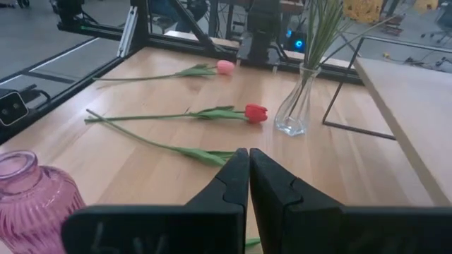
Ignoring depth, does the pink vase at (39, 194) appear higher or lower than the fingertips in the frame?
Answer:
The pink vase at (39, 194) is lower in the frame.
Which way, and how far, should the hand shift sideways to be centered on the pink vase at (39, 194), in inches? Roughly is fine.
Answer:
My estimate is 6 in to the left.
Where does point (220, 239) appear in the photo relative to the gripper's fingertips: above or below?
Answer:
Point (220, 239) appears below the gripper's fingertips in the photo.
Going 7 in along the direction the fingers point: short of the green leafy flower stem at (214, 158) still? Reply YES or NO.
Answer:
YES
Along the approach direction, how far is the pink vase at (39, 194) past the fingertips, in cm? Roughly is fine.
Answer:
The pink vase at (39, 194) is 4 cm ahead.
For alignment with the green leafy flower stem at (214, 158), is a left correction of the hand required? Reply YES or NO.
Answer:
YES
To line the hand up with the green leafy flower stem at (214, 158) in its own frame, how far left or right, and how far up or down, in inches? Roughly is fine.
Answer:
It's 1 in to the left and 4 in down in the gripper's frame.
